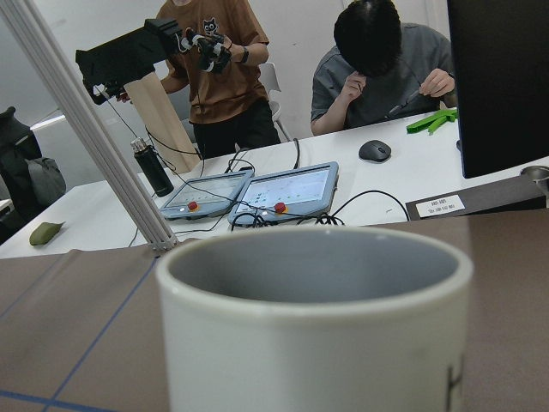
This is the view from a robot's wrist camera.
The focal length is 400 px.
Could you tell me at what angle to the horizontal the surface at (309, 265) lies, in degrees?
63

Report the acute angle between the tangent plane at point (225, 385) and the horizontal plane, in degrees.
66

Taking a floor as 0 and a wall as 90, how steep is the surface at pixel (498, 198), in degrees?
4

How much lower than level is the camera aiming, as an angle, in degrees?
30

